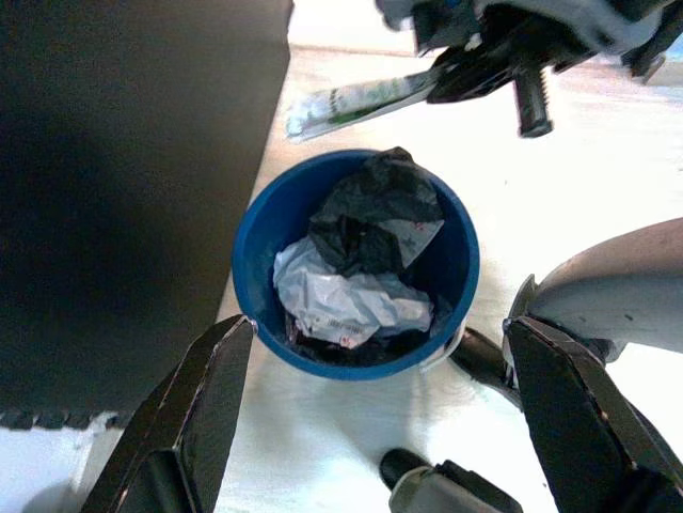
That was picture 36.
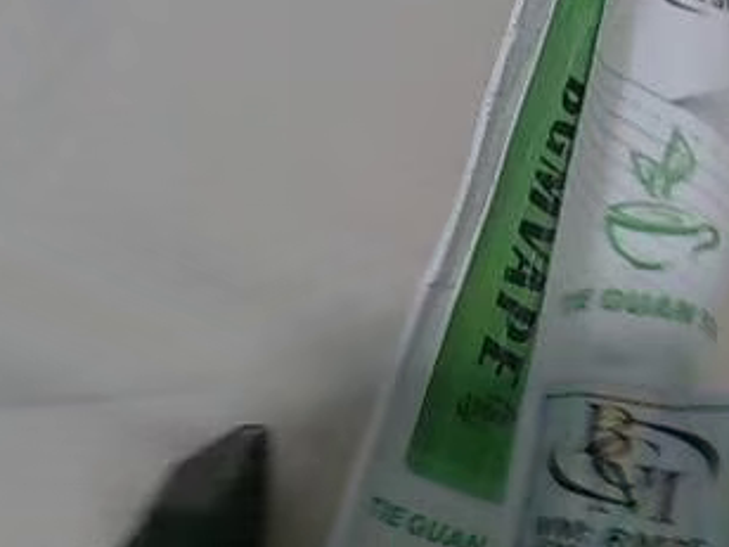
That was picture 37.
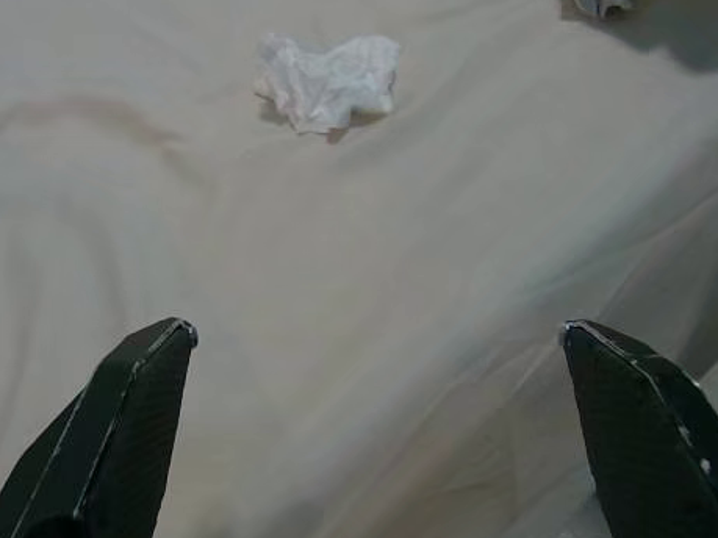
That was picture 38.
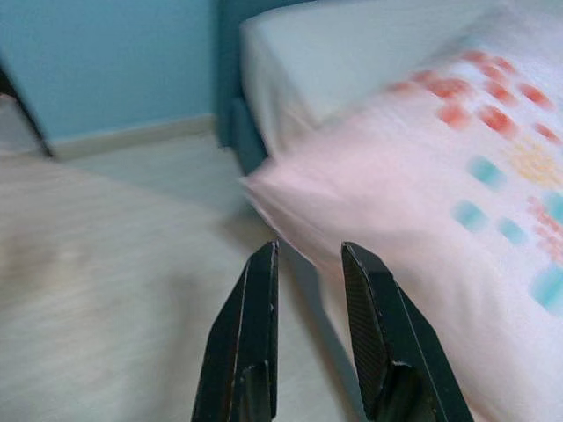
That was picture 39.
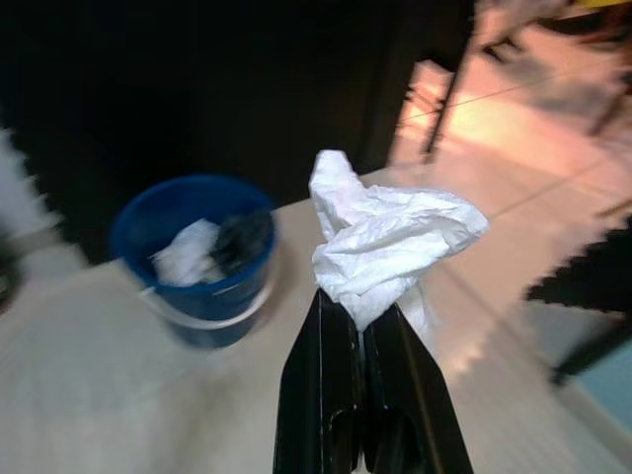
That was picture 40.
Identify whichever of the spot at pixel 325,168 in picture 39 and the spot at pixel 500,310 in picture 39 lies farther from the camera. The more distant is the spot at pixel 325,168 in picture 39.
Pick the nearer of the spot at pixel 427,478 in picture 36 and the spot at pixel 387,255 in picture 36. The spot at pixel 427,478 in picture 36 is closer to the camera.
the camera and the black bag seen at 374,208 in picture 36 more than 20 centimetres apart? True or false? True.
